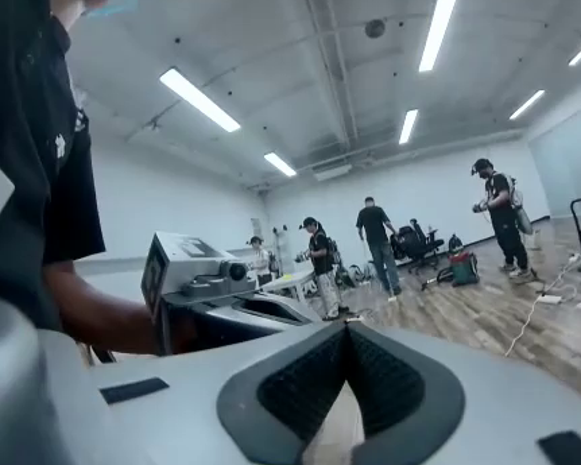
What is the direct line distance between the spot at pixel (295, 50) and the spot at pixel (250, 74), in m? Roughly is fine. The segment joining the spot at pixel (295, 50) and the spot at pixel (250, 74) has a length of 0.7 metres.
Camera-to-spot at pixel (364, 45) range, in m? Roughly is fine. The spot at pixel (364, 45) has a depth from the camera of 2.1 metres.
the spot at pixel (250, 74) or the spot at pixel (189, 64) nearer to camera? Between the spot at pixel (250, 74) and the spot at pixel (189, 64), the lens is nearest to the spot at pixel (189, 64).
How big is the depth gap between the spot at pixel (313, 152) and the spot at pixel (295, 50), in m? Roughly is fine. The spot at pixel (313, 152) is more remote from the camera than the spot at pixel (295, 50) by 2.9 metres.
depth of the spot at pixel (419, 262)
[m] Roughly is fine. From the viewpoint of this photo, the spot at pixel (419, 262) is 4.3 metres away.
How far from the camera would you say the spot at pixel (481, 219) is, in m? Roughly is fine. The estimated depth of the spot at pixel (481, 219) from the camera is 3.7 metres.
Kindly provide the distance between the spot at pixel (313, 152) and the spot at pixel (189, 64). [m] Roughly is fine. The straight-line distance between the spot at pixel (313, 152) and the spot at pixel (189, 64) is 3.5 metres.
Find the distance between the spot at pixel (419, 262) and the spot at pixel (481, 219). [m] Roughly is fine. The spot at pixel (481, 219) lies at a distance from the spot at pixel (419, 262) of about 2.1 metres.
